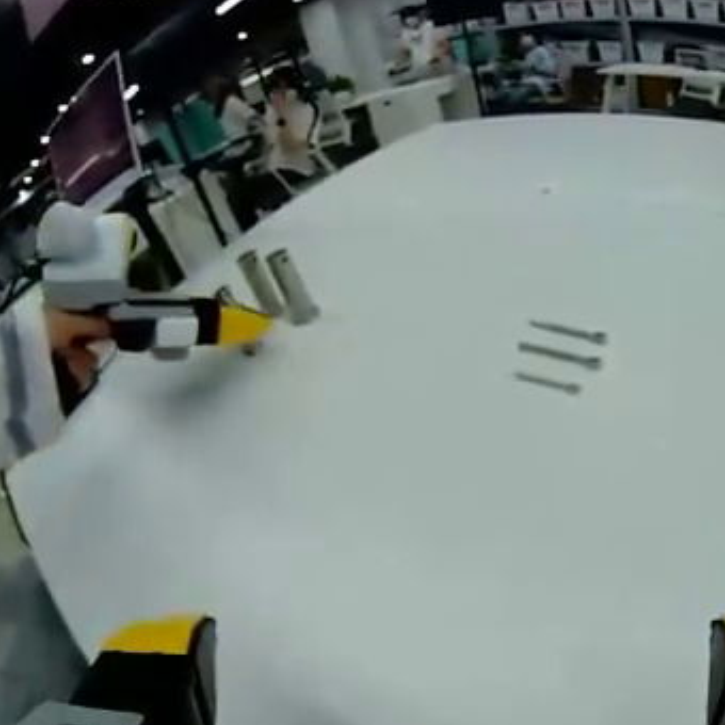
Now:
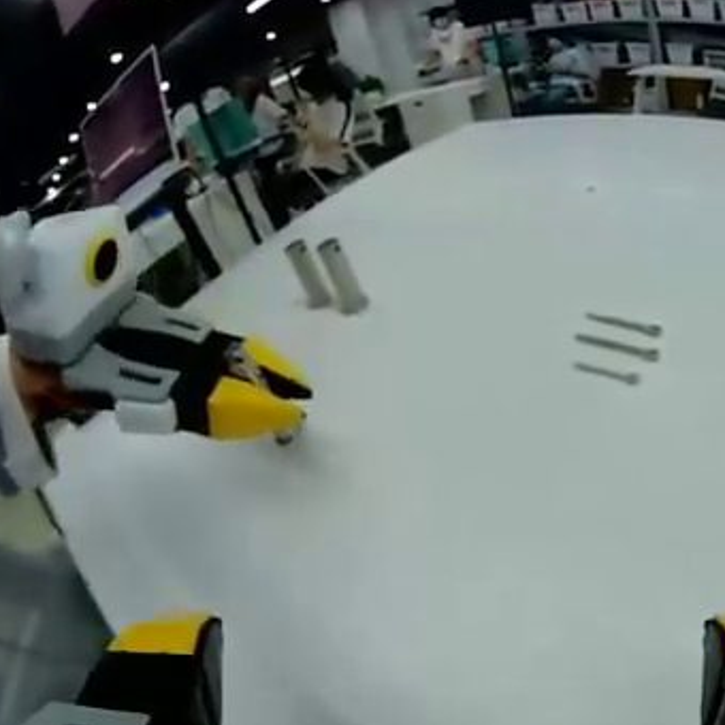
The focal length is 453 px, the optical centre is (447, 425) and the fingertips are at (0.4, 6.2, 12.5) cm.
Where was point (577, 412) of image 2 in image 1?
[516, 424]
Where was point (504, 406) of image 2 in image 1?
[445, 418]
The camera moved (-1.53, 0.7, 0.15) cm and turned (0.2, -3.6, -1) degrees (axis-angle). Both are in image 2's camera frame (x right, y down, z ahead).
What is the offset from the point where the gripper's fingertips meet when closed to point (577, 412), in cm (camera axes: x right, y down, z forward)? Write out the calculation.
In image 1: (516, 424)
Lens distortion: too large to triangulate
Depth by eye ≈ 22.7 cm
Right of the camera ≈ 6.7 cm
Down from the camera ≈ -0.7 cm
From the fingertips = (right, down, depth) - fingertips = (6.7, -0.7, 22.7) - (0.4, 6.2, 12.5) = (6.3, -6.9, 10.2) cm
Is that point where the fingertips would close? no
